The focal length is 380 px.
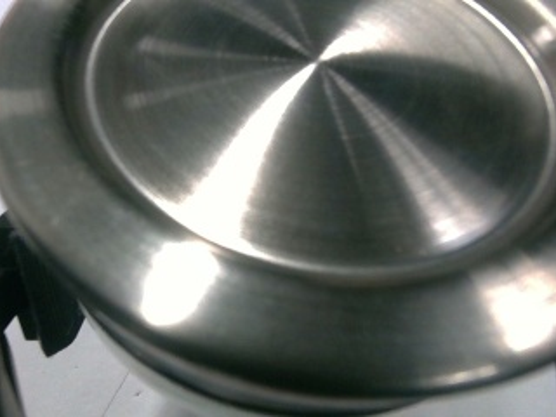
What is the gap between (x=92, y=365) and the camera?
157 millimetres

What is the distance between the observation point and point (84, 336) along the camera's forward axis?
16.3 centimetres

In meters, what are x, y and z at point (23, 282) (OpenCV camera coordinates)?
(-0.054, 0.016, 0.075)

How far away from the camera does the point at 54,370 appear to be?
0.504 feet

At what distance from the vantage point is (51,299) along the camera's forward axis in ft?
0.256

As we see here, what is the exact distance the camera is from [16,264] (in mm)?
75

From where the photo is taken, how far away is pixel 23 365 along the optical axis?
0.153 meters

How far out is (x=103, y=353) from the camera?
160mm

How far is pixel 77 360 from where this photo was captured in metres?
0.157

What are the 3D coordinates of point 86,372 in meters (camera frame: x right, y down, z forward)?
(-0.083, 0.071, 0.155)

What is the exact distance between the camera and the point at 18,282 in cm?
7.6
